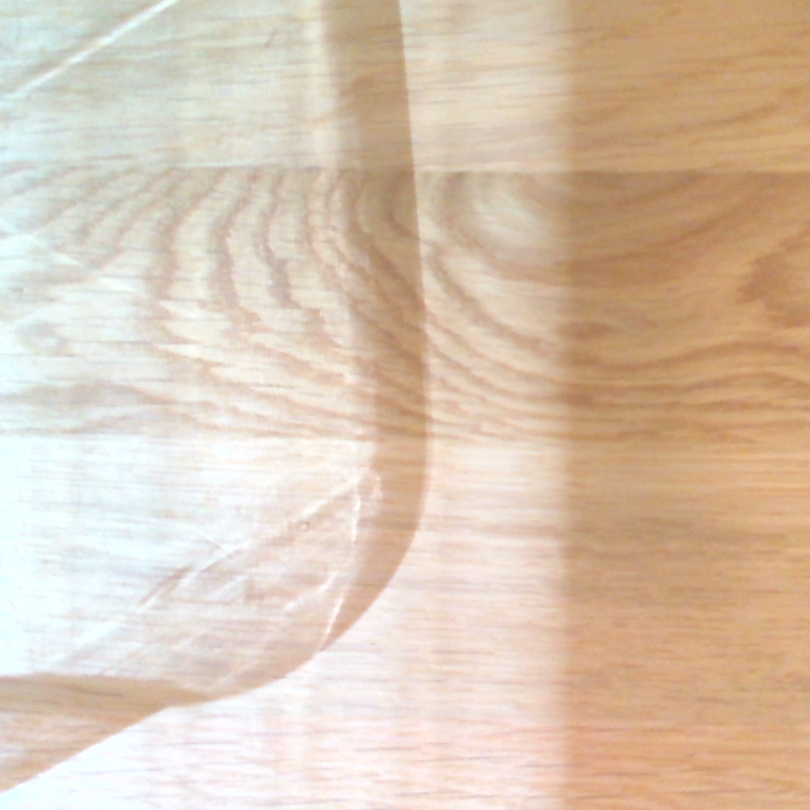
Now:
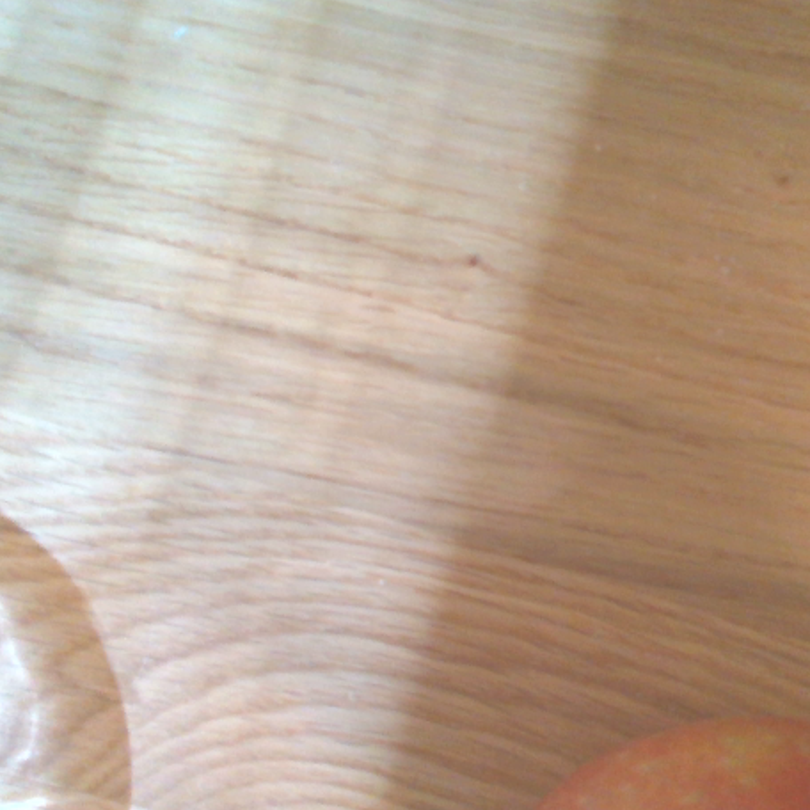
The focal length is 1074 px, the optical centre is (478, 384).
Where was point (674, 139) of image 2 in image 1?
out of view
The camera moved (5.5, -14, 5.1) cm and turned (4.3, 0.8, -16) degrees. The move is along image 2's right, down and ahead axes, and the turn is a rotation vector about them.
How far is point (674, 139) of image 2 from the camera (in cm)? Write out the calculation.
Same point in image 1: out of view, so can't triangulate
Depth ≈ 17.6 cm
